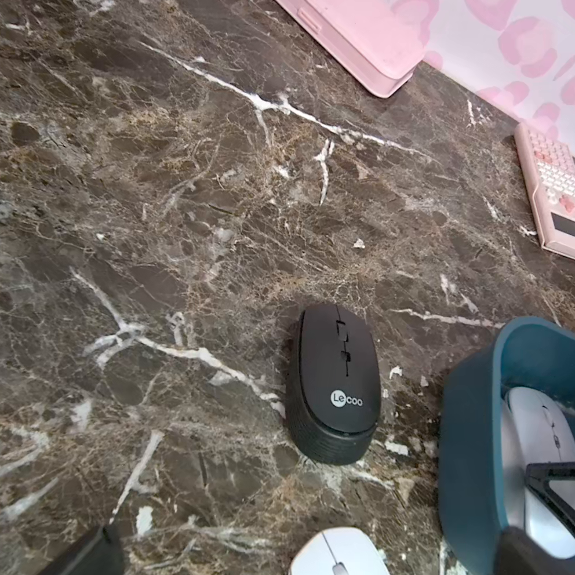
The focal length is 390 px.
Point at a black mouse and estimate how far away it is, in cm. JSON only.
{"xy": [334, 385], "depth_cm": 22.8}
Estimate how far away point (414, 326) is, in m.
0.306
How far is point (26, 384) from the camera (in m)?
0.197
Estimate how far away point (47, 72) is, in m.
0.267
